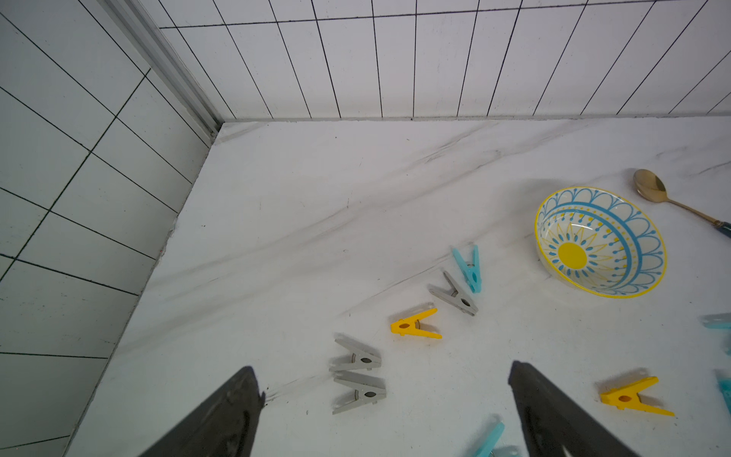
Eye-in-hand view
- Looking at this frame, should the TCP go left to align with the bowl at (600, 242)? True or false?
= False.
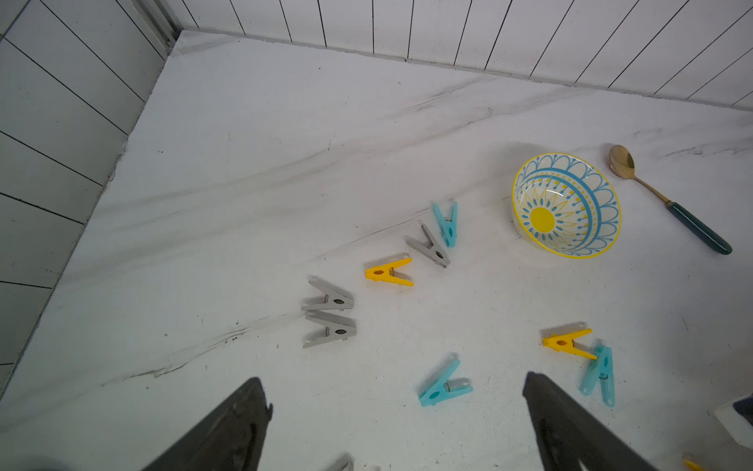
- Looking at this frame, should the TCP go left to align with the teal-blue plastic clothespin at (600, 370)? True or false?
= False.
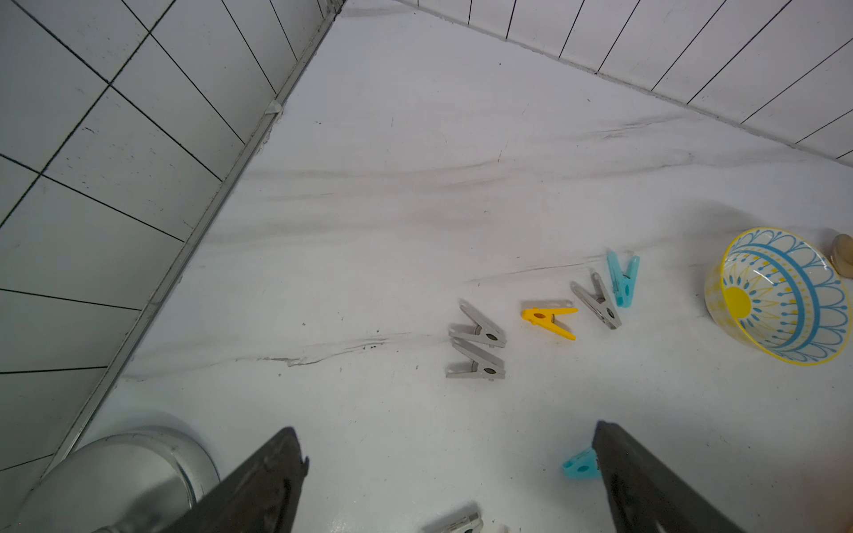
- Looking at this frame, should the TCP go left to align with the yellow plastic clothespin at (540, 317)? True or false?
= False.
